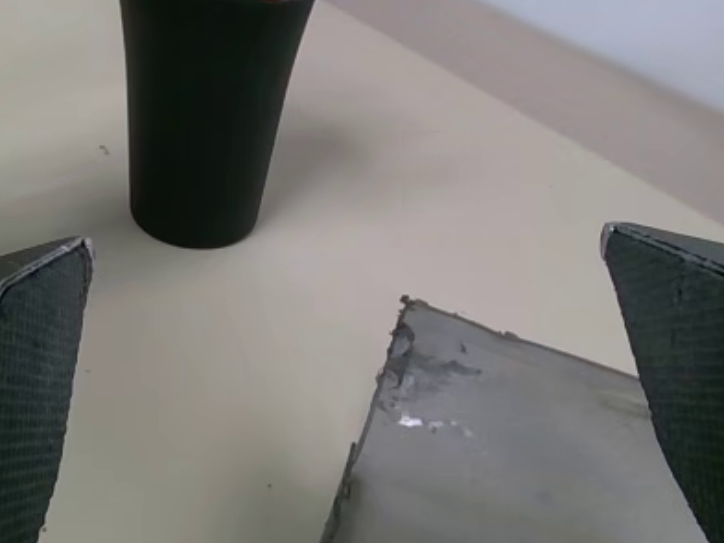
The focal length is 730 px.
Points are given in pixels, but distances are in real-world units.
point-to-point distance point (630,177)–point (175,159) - 11.8 inches
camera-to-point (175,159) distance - 11.1 inches
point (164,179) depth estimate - 11.4 inches
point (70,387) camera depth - 3.7 inches
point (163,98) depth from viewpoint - 10.4 inches
